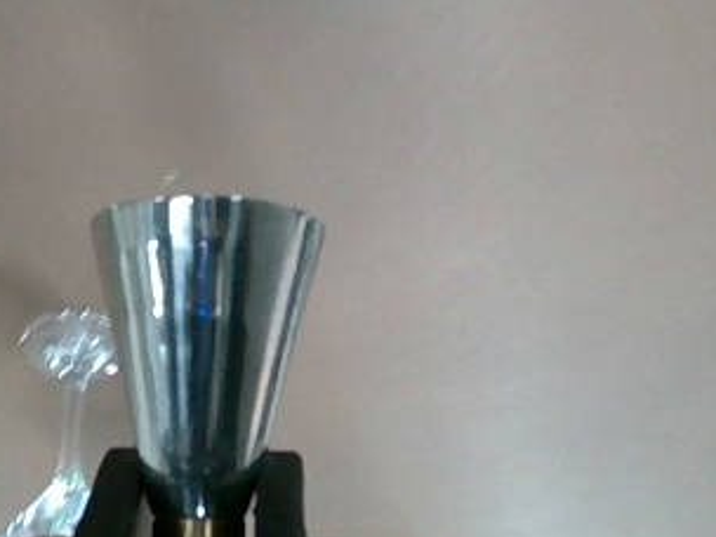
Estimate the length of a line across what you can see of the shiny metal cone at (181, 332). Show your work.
True size ≈ 4.6 cm
Edge pixels: (147, 469), (215, 197)
Size in the image = √((215 − 147)² + (469 − 197)²) = 280 px
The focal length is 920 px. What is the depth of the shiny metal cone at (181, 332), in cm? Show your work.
Distance from the camera = focal length × true size / size in the image = 920 × 4.6 / 280 = 15.1 cm
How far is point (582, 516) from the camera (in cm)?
79.3
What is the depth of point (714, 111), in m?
0.423
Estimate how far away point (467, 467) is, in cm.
69.8
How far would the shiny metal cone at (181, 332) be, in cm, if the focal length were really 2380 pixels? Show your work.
Distance from the camera = focal length × true size / size in the image = 2380 × 4.6 / 280 = 39.1 cm
